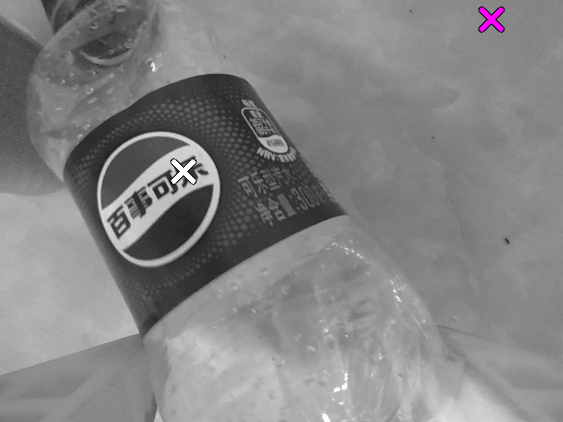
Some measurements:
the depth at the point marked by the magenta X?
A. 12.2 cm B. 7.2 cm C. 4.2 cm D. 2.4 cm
A
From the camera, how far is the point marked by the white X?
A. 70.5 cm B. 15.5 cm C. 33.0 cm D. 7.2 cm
D
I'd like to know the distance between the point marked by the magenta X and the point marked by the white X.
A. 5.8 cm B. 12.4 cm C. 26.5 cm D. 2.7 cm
B
